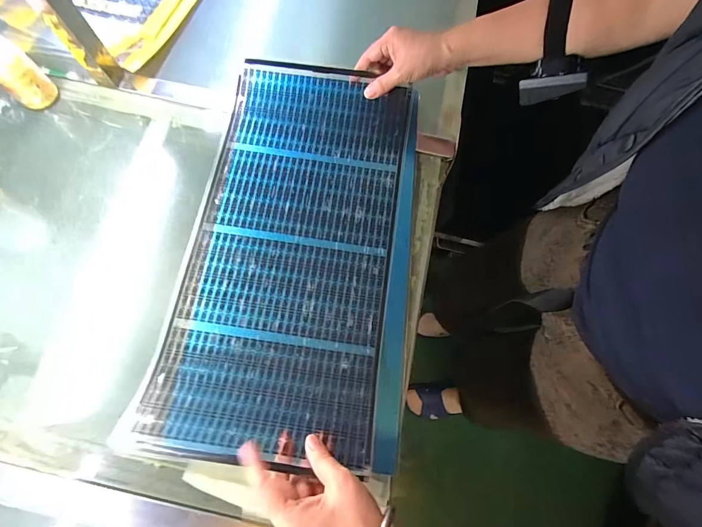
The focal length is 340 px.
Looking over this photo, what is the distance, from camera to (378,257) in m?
0.432

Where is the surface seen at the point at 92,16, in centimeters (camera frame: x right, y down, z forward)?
(-41.8, -39.9, 55.2)

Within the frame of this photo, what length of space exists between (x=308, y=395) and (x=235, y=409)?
0.078m

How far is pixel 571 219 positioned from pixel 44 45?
79.8 cm

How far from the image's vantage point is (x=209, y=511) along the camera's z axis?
1.136 feet

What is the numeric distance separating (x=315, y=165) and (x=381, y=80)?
14.7 centimetres

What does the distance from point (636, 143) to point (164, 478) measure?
0.502 metres

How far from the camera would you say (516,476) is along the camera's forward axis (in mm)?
1275

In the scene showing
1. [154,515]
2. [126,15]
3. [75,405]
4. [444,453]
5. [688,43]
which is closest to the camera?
[688,43]

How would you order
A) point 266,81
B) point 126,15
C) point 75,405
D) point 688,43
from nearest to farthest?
1. point 688,43
2. point 75,405
3. point 266,81
4. point 126,15

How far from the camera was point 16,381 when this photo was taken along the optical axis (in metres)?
0.384

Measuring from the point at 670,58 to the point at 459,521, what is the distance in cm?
148.7

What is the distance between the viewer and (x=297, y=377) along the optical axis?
1.246ft

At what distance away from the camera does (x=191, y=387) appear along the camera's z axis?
37.0cm

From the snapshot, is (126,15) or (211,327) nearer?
(211,327)

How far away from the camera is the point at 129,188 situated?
1.488 ft

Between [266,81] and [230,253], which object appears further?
[266,81]

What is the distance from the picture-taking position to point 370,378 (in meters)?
0.381

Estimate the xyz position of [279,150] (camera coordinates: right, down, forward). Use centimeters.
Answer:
(-10.0, -15.7, 47.5)

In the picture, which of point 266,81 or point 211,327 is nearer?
point 211,327

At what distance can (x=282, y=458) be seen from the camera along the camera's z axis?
32.5 centimetres

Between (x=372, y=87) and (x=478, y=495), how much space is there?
1.436 m

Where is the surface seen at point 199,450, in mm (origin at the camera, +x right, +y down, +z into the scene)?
(-146, 181, 330)
